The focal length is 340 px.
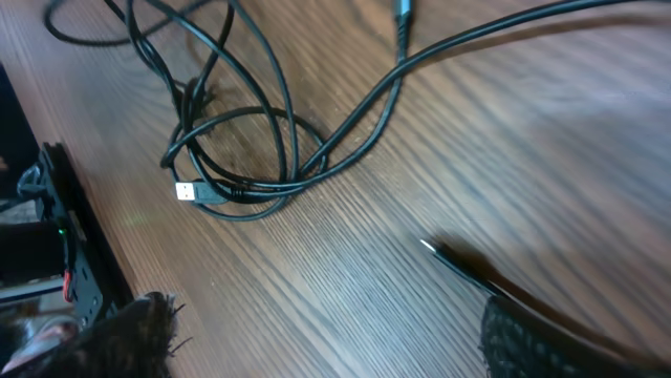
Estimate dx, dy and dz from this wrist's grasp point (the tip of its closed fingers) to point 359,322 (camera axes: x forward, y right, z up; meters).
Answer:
(0.115, 0.017, -0.049)

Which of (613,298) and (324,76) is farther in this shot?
(324,76)

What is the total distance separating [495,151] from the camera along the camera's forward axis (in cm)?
16.3

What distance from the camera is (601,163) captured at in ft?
0.461

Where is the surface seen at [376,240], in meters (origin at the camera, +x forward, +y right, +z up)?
(0.200, 0.026, -0.031)

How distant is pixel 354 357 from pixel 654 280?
154 mm

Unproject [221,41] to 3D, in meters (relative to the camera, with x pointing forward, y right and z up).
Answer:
(0.264, -0.087, 0.114)

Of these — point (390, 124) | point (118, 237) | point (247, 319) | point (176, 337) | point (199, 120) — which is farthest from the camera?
point (118, 237)

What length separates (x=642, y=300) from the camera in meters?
0.135

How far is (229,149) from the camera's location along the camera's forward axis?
27.0 centimetres

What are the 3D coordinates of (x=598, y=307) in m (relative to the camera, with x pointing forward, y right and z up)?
(0.143, 0.113, -0.051)

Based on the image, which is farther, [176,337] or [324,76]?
[176,337]

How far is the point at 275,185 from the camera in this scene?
227 mm

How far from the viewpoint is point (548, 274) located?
0.152m

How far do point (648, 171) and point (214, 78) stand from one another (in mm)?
275

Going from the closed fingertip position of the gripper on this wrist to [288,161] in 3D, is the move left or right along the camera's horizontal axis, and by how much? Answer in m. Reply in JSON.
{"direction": "left", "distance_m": 0.030}

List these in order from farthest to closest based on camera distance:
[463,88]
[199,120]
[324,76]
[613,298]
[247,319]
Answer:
[199,120] > [247,319] > [324,76] > [463,88] > [613,298]

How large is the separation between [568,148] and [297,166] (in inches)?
5.73

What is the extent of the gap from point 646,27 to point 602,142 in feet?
0.148

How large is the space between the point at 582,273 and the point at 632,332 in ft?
0.089

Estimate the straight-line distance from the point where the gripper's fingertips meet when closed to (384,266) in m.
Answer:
0.108

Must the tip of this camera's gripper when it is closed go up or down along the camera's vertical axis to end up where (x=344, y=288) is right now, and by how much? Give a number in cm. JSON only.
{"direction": "down", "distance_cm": 2.9}

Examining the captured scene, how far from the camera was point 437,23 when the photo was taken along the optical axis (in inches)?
6.91

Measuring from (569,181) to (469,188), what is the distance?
4.2 centimetres

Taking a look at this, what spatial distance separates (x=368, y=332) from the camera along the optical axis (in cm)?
20.6

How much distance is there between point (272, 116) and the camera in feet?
0.731

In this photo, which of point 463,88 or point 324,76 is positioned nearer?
point 463,88
